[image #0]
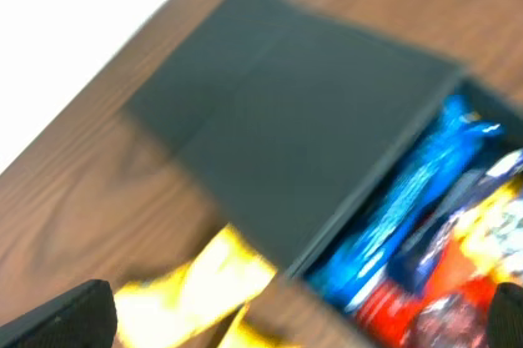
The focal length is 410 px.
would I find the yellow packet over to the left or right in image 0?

left

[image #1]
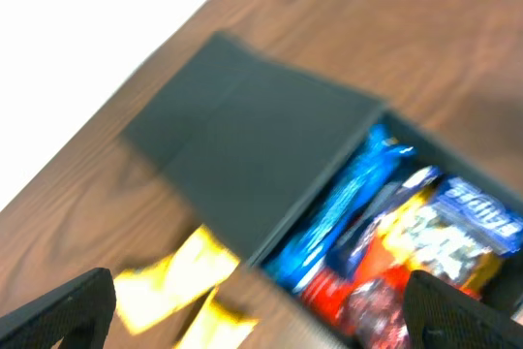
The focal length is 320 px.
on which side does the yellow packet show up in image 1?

left

